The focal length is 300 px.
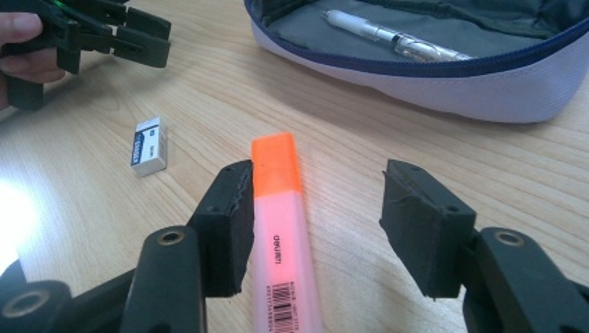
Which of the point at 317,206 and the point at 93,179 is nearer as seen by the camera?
the point at 317,206

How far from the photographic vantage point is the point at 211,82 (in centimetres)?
24.6

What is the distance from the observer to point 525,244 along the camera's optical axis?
0.205 feet

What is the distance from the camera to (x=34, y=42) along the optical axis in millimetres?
234

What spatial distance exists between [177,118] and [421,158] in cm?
17.0

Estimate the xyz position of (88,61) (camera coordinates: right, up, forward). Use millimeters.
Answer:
(-227, 115, 330)

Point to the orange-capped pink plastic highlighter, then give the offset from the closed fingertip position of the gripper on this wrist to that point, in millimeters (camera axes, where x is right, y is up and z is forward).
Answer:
(282,224), offset (-14, -18, 17)

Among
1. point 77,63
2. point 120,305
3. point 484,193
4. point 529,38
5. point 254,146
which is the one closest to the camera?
point 120,305

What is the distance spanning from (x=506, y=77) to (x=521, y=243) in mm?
97

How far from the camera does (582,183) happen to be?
0.129m

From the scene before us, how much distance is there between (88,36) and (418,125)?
0.235 metres

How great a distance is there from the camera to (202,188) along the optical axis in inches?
6.85

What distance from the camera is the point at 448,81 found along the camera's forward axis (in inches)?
5.43

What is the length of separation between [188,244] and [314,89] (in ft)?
0.547

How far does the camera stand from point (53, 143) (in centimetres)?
23.9

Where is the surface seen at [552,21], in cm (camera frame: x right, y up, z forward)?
(16.0, 9.0, 18.7)

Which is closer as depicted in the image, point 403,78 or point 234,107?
point 403,78

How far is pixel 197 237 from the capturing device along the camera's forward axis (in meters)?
0.071
